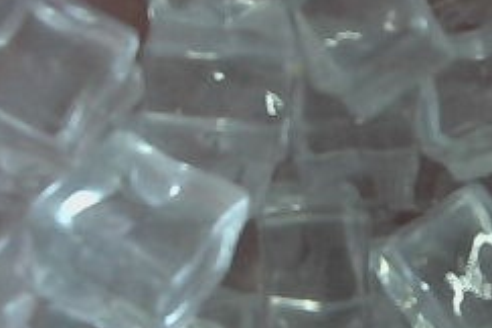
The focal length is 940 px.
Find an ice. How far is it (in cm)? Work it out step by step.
Location: (37, 69)
Edges: (0, 137), (78, 2)
Apparent span = √((78 − 0)² + (137 − 2)²) = 156 px
True span ≈ 2.3 cm
Depth = focal length × true span / apparent span = 940 × 2.3 / 156 = 13.9 cm
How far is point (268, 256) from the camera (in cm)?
16.9
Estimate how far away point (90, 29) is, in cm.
13.9
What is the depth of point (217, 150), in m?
0.153
